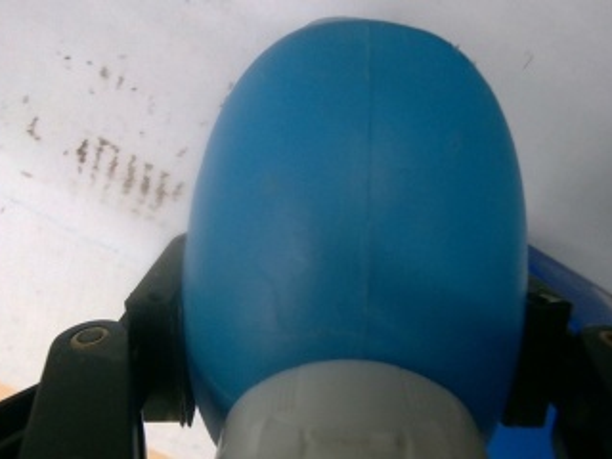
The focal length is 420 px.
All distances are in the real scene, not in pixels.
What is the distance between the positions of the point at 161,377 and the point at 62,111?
242 millimetres

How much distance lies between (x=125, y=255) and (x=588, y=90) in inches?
12.14

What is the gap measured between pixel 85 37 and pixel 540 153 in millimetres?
273

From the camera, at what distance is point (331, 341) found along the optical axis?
62 mm

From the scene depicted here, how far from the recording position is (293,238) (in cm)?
6.6

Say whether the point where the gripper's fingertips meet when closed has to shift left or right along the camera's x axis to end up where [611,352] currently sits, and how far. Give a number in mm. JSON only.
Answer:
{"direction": "right", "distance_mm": 44}

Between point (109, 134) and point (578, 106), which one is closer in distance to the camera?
point (578, 106)

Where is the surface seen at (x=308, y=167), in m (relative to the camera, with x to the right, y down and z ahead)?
(0.000, -0.010, 0.068)

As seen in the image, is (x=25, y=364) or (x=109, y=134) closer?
(x=109, y=134)

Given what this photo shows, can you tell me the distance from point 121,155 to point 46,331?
0.610 ft

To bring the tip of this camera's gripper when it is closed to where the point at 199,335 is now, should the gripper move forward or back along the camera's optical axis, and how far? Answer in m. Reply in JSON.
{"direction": "back", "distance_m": 0.042}

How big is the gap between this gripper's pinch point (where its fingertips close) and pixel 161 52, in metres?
0.18

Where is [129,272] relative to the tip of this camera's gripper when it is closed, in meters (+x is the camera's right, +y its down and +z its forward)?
(-0.138, 0.026, 0.192)

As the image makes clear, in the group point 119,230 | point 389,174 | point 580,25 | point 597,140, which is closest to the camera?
point 389,174

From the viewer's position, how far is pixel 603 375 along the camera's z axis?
0.06 m

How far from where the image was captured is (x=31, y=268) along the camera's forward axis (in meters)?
0.31

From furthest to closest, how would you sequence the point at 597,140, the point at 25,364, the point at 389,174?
the point at 25,364, the point at 597,140, the point at 389,174

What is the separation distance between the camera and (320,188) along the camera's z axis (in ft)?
0.22

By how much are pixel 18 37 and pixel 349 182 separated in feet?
0.87

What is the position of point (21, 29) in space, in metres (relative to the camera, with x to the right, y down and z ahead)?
(-0.166, -0.117, 0.231)

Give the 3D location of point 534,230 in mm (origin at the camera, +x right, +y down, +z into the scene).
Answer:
(144, 1, 269)

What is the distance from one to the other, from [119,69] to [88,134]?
1.92 inches

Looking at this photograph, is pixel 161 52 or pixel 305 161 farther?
pixel 161 52

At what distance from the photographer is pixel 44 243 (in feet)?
0.98

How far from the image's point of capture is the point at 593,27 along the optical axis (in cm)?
21.6

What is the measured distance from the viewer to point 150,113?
25.0 centimetres

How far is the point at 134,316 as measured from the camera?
72 millimetres
